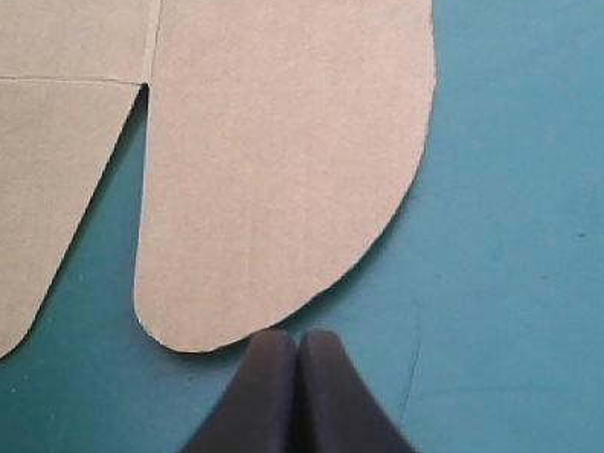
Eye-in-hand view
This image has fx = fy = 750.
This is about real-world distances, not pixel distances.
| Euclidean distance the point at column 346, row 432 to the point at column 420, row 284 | 11.6 cm |
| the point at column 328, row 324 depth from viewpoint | 19.7 cm |
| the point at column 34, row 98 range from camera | 22.9 cm |
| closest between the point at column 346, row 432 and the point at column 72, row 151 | The point at column 346, row 432 |
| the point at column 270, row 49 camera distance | 23.3 cm |
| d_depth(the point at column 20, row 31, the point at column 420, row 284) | 3.8 cm |
